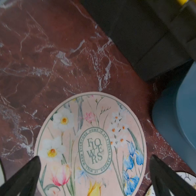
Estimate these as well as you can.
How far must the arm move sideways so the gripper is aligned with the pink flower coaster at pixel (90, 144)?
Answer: 0.006 meters left
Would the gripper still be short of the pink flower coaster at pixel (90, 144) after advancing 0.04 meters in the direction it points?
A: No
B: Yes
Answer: B
